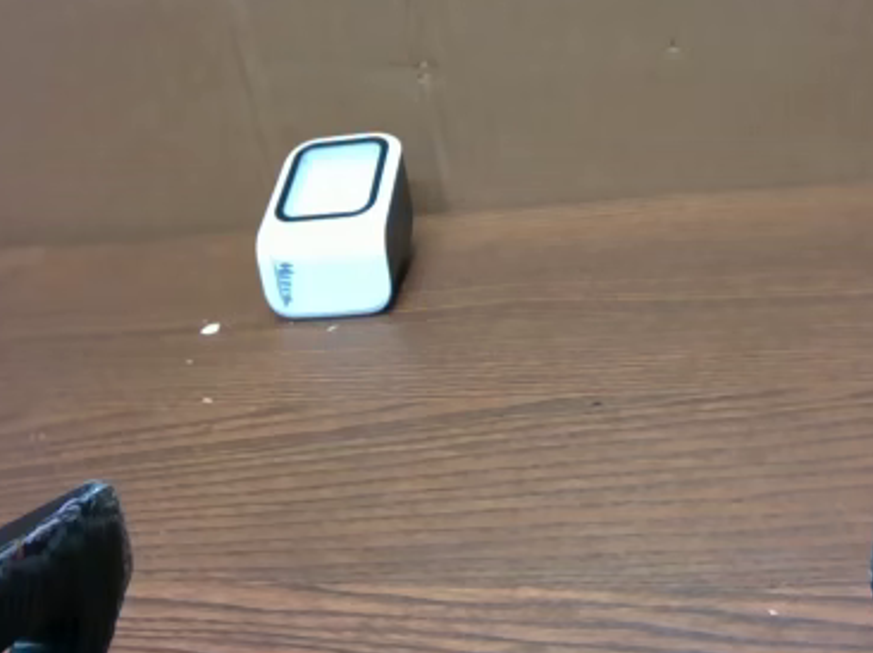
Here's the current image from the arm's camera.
the white barcode scanner side-to-side offset from the jaws (millimeters):
left by 105
jaw tips to the white barcode scanner forward along the approach axis (millimeters):
387
